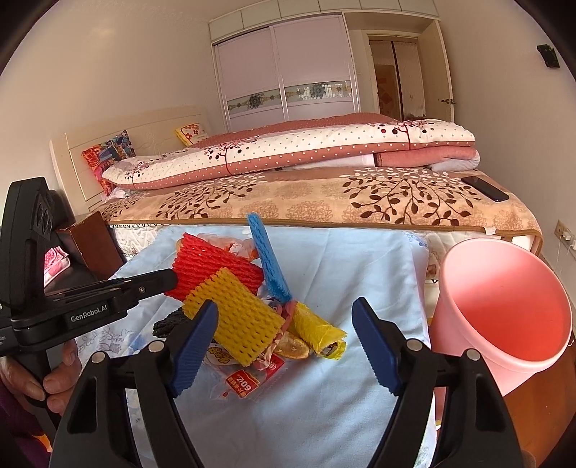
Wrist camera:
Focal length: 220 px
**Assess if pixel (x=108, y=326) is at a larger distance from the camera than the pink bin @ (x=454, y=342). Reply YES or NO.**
YES

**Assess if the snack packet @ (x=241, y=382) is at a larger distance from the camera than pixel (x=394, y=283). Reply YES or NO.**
NO

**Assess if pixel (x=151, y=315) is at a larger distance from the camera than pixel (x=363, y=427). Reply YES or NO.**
YES

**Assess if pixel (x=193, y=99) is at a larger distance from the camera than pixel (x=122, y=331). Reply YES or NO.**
YES

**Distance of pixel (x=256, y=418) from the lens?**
~14.4 centimeters

